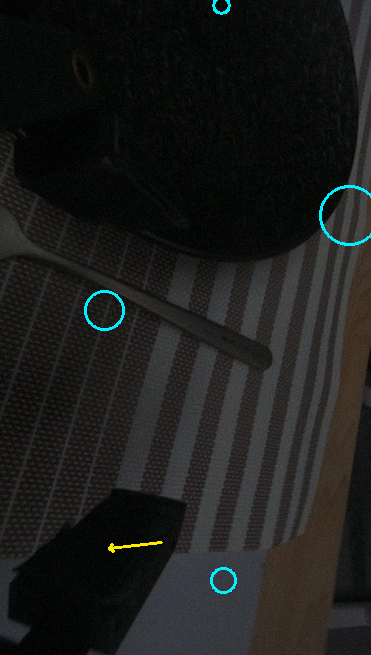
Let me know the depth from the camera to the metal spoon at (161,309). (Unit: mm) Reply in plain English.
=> The camera is 148mm from the metal spoon at (161,309).
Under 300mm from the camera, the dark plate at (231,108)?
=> Yep
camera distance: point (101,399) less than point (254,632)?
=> Yep
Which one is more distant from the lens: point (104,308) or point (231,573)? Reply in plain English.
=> Farther: point (231,573)
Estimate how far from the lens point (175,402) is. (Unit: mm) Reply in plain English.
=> I'd say 154mm.
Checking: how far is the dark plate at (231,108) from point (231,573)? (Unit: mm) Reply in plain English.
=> Straight line: 231mm.
